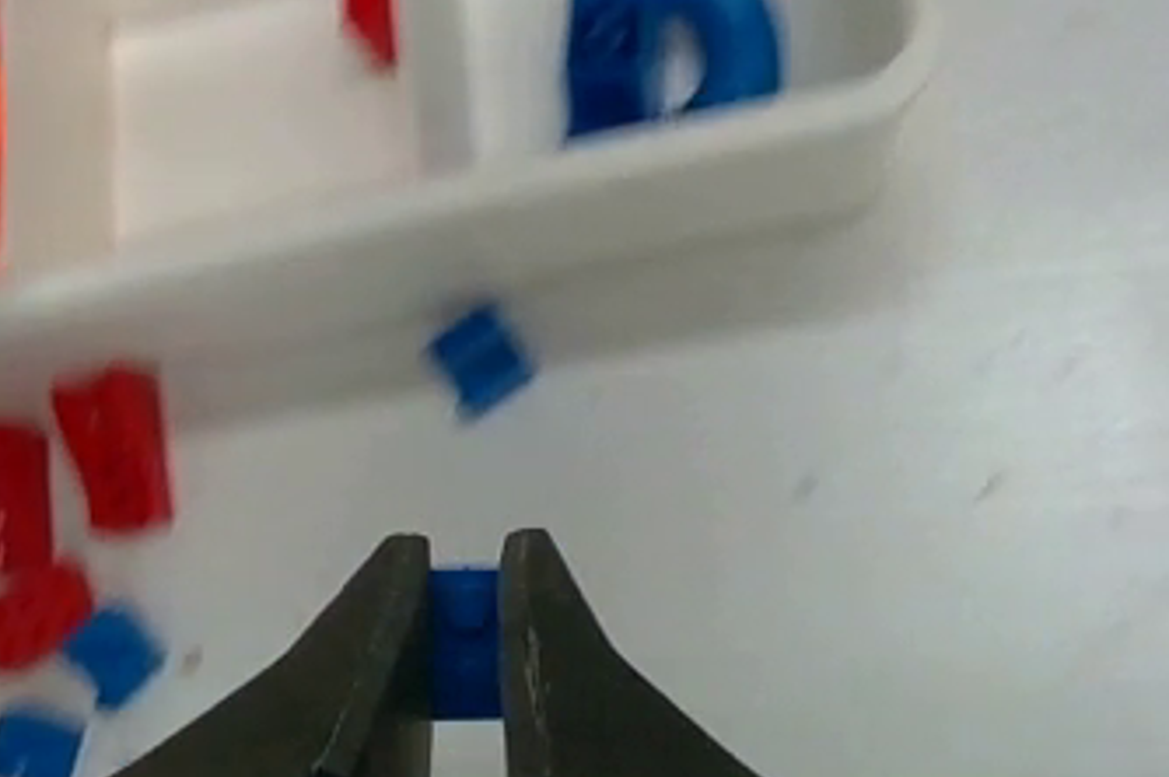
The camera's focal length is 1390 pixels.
Query: To move the view from the small blue lego brick seen at (110, 645) over to the small blue plastic brick seen at (477, 355), should the frame pan left or right?
a. left
b. right
Result: b
Query: If the image is rotated 180 degrees, which side of the small blue plastic brick seen at (477, 355) does the small red curved plastic brick seen at (110, 411) end up on: right or left?
a. left
b. right
Result: b
Query: Dragging the small red curved plastic brick seen at (110, 411) to the left in the image: away from the centre or toward the centre?
a. away from the centre
b. toward the centre
Result: a
Query: Of two statements, 'the small blue lego brick seen at (110, 645) is left of the centre' and 'the small blue lego brick seen at (110, 645) is right of the centre', which is true, the second or the first?
a. the second
b. the first
Result: b
